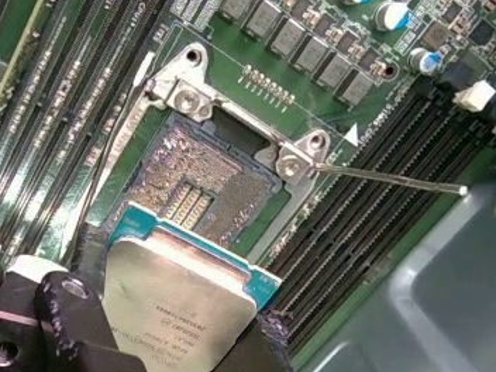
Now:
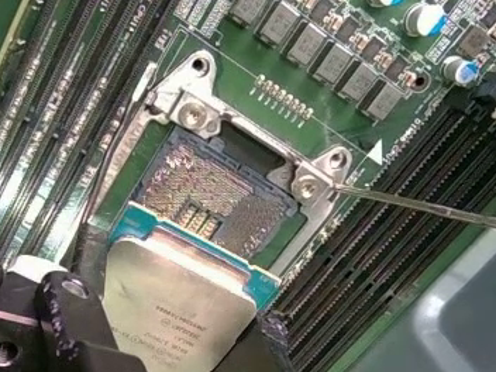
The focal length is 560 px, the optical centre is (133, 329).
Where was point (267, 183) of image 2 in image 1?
[254, 163]
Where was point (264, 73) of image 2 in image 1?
[250, 64]
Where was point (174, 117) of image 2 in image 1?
[170, 103]
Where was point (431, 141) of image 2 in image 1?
[401, 124]
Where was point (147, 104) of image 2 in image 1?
[146, 91]
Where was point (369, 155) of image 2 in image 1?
[346, 137]
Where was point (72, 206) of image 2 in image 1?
[79, 184]
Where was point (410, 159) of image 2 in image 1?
[383, 141]
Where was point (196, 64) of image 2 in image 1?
[190, 55]
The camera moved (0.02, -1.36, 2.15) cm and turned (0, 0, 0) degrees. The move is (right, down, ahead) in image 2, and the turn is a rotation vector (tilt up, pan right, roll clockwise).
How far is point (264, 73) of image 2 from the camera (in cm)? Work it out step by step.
In image 1: (250, 64)
Lens distortion: small
Corrected for the turn = (250, 64) rotated by (0, 0, 0) degrees = (250, 64)
Parallax in x = 250 - 264 = -14 px
Pixels from centre = 250 - 133 = 117 px
Depth = (focal length · move right - pixels from centre · move ahead) / parallax = (560 · 0.02 - 117 · 2.15) / (-14) = (11.2 - 251.55) / (-14) = -240.35 / (-14) = 17.2 cm
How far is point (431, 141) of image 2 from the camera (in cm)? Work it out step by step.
In image 1: (401, 124)
Lens distortion: small
Corrected for the turn = (401, 124) rotated by (0, 0, 0) degrees = (401, 124)
Parallax in x = 401 - 431 = -30 px
Pixels from centre = 401 - 133 = 268 px
Depth = (focal length · move right - pixels from centre · move ahead) / parallax = (560 · 0.02 - 268 · 2.15) / (-30) = (11.2 - 576.2) / (-30) = -565 / (-30) = 18.8 cm
